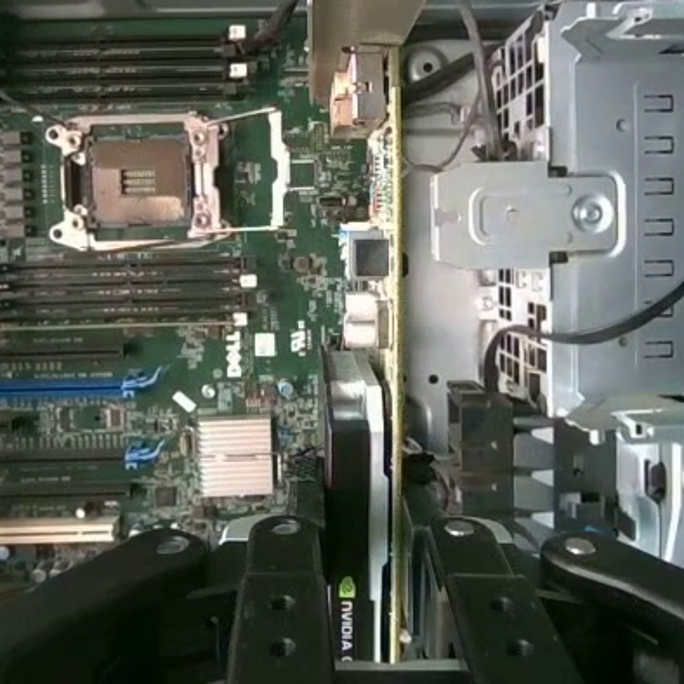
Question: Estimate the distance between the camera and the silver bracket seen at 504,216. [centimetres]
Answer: 31.3 cm

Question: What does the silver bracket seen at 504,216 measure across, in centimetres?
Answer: 4.8 cm

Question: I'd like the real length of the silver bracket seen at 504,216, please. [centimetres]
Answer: 8.5 cm

